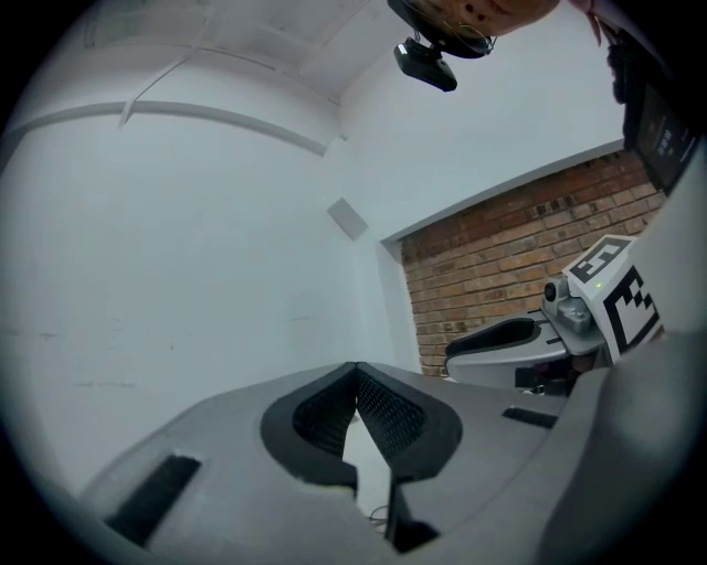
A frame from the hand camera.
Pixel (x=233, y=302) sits 514 millimeters from the camera.
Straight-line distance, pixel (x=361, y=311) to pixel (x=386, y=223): 493 millimeters.
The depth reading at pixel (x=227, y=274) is 516 millimeters.
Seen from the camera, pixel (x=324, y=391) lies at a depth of 72 millimeters.
